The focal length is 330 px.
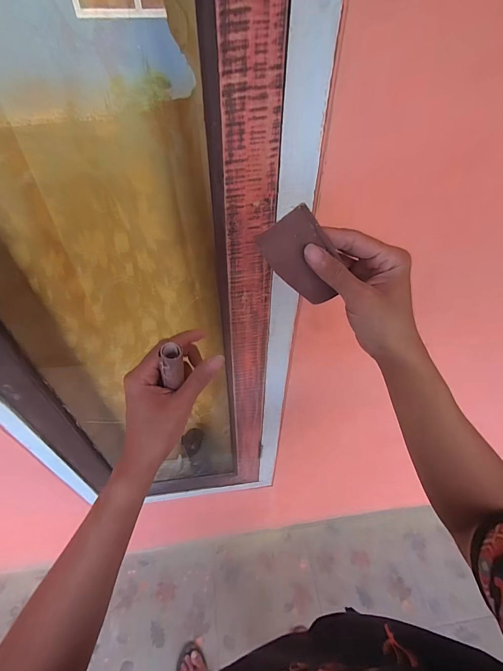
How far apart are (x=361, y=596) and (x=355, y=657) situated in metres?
1.069

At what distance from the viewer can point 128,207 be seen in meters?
0.456

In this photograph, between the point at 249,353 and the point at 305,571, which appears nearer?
the point at 249,353

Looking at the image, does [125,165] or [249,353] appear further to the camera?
[249,353]

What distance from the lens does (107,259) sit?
55.3cm

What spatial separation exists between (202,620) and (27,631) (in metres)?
1.243

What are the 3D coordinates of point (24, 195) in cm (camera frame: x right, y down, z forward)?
(-30.2, -18.6, 43.6)

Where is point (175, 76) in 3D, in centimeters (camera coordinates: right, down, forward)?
(-8.7, -29.6, 37.5)

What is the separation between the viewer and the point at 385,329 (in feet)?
0.944

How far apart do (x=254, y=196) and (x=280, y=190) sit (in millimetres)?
29

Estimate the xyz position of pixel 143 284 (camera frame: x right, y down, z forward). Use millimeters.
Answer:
(-186, -89, 566)

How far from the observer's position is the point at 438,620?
3.869 ft

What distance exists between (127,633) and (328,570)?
30.62 inches

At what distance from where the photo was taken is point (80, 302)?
0.581m

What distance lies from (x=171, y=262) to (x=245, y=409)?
34.2 centimetres

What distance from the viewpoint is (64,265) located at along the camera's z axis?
522 mm

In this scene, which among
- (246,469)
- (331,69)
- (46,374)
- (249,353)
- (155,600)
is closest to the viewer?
(331,69)

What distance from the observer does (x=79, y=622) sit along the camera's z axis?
0.303 meters

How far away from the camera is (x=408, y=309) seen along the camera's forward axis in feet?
0.964

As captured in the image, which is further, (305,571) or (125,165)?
(305,571)

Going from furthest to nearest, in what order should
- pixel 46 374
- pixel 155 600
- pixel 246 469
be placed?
pixel 155 600
pixel 246 469
pixel 46 374

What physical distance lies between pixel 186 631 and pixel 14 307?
4.198ft

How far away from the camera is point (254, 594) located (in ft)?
4.160
